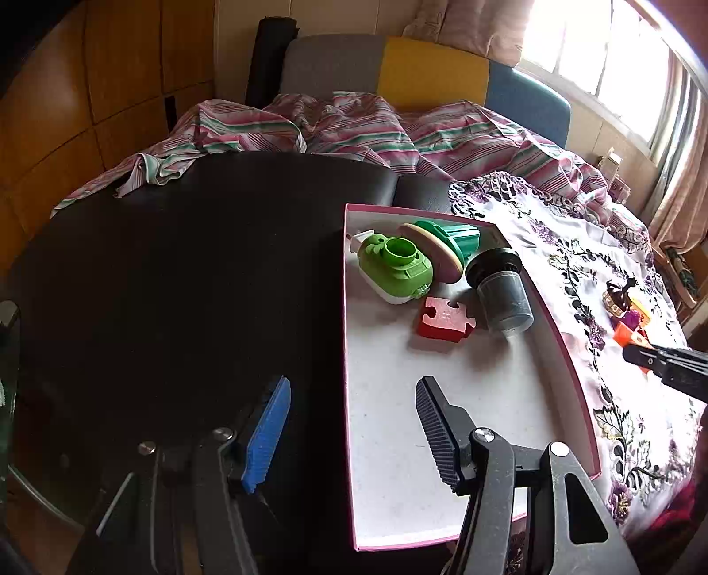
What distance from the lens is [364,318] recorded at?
0.710 feet

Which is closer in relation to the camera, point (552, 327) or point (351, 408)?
point (351, 408)

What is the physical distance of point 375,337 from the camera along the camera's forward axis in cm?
20.6

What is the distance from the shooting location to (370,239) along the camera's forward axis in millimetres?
230

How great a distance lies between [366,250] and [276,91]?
39.89 inches

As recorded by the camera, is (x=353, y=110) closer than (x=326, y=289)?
No

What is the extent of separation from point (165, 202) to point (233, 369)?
33.8 centimetres

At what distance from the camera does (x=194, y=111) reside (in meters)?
0.478

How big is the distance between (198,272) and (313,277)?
12.1 centimetres

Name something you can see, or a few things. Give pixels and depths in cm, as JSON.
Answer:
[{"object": "pink-rimmed box", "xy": [527, 383], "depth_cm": 18.8}]

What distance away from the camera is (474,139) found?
557mm

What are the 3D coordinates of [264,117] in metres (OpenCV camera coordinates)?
(-0.208, -0.455, 0.504)

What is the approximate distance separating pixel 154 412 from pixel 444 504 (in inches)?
8.31

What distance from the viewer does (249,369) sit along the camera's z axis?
0.612 ft

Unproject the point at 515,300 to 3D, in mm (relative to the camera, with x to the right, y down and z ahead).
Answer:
(133, -7, 193)

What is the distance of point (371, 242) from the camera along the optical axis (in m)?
0.228

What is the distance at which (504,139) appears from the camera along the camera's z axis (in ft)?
1.718

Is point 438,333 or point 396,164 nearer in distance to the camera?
point 438,333
